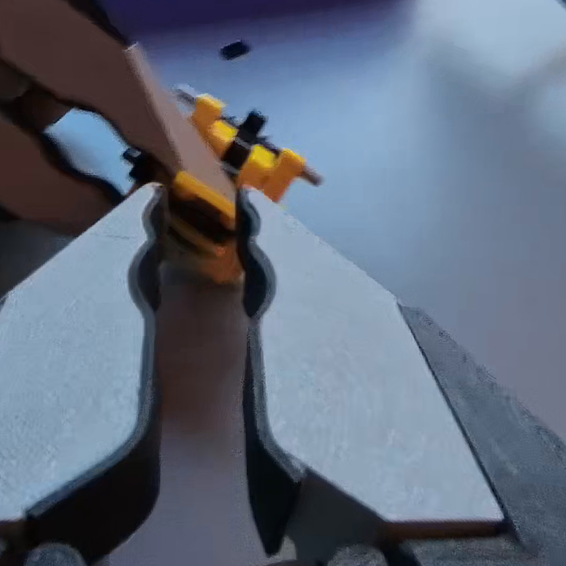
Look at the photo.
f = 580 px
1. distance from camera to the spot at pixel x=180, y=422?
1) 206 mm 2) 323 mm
1
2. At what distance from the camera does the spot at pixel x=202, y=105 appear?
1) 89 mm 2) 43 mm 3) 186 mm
3
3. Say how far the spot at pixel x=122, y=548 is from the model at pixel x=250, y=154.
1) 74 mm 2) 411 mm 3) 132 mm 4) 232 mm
3
